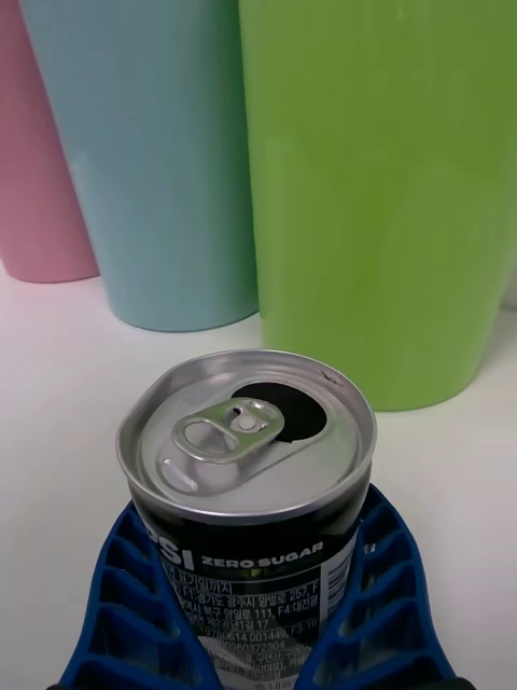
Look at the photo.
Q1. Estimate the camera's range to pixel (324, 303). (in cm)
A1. 21.7 cm

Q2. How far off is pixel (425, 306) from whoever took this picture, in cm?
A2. 20.5 cm

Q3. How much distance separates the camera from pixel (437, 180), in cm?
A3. 17.1 cm

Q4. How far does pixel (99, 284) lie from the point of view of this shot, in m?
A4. 0.403 m

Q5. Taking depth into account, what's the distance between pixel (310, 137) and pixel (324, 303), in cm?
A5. 7.8 cm

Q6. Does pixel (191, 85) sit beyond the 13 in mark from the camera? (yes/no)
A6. No

